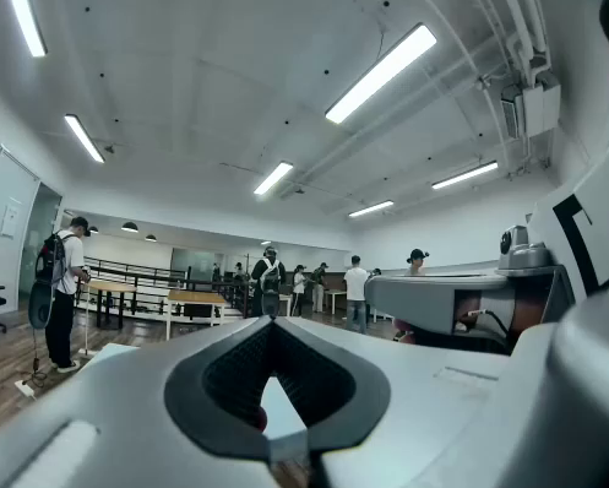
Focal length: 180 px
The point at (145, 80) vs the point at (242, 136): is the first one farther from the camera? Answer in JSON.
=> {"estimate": false}
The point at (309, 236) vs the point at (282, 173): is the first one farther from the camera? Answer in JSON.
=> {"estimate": true}
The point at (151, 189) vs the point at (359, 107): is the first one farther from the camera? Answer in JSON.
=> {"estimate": true}
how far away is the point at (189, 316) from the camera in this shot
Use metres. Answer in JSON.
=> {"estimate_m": 3.54}
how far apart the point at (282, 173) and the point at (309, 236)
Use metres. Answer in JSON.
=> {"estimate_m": 3.03}
